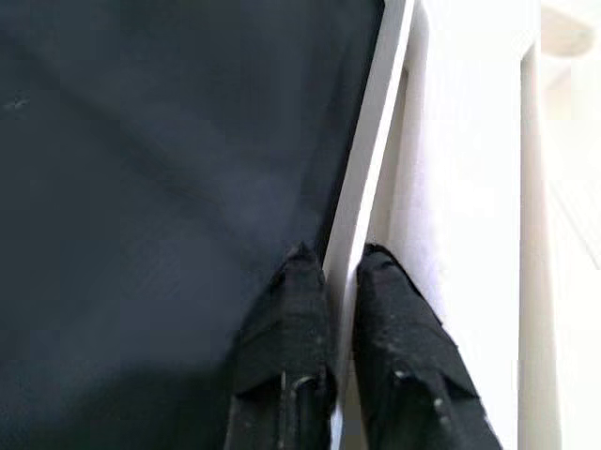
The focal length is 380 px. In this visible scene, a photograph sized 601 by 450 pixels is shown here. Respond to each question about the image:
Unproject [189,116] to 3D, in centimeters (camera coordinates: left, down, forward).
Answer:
(3.6, -3.3, 12.2)

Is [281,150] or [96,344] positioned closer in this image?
[96,344]

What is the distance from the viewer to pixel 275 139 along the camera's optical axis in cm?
12.6

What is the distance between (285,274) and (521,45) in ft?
0.456

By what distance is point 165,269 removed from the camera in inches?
3.80

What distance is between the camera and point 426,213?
108 millimetres

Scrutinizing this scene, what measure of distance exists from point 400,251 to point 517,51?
103mm

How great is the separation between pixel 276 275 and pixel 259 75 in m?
0.080

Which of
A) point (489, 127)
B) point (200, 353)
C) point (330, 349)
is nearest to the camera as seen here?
point (330, 349)

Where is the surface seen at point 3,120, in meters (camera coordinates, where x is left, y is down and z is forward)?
(0.082, -0.027, 0.105)

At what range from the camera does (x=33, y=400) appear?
0.083m

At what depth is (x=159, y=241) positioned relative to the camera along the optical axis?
0.325 feet

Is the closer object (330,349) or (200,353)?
(330,349)

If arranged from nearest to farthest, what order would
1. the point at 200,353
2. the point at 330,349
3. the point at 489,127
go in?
the point at 330,349, the point at 200,353, the point at 489,127

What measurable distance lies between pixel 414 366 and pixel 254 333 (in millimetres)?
28

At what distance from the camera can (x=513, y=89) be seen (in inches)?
5.55

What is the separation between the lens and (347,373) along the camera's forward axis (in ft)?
0.256

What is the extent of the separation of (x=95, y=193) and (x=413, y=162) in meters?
0.092

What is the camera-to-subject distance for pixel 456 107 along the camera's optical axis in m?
0.128

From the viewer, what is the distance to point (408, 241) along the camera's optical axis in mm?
107

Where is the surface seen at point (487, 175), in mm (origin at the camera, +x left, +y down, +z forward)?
(-59, -14, 121)

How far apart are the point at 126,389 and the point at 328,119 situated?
10.4cm

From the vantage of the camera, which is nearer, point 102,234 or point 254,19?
point 102,234
